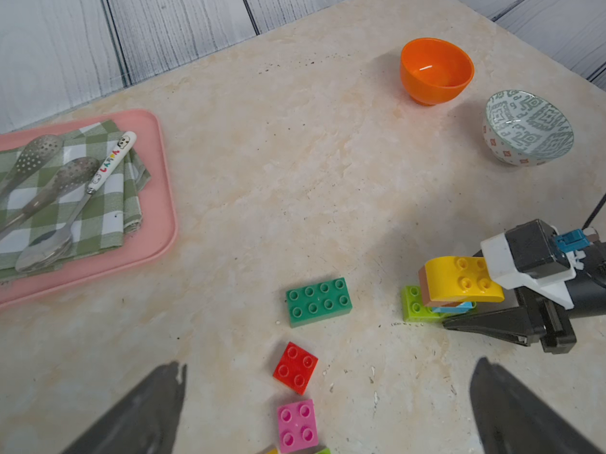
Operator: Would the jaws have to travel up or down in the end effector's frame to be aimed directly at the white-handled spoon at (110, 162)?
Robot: Down.
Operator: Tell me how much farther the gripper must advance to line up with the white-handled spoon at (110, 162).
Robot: 0.284 meters.
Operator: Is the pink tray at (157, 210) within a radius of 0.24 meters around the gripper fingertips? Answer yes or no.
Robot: No.
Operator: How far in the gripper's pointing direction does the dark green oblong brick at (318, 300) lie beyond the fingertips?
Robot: 0.181 meters.
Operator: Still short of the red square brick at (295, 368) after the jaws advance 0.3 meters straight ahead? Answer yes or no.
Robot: No.
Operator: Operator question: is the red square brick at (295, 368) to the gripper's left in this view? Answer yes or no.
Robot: Yes.
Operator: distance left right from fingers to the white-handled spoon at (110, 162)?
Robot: 0.240 meters to the left.
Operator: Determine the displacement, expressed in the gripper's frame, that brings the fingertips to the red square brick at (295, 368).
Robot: 0.022 meters to the left, 0.180 meters down, 0.133 meters forward.
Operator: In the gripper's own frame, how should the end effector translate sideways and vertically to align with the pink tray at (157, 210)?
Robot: 0.185 meters to the left, 0.098 meters down.
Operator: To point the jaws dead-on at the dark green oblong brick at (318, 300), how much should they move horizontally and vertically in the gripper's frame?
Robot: 0.001 meters to the left, 0.150 meters down.
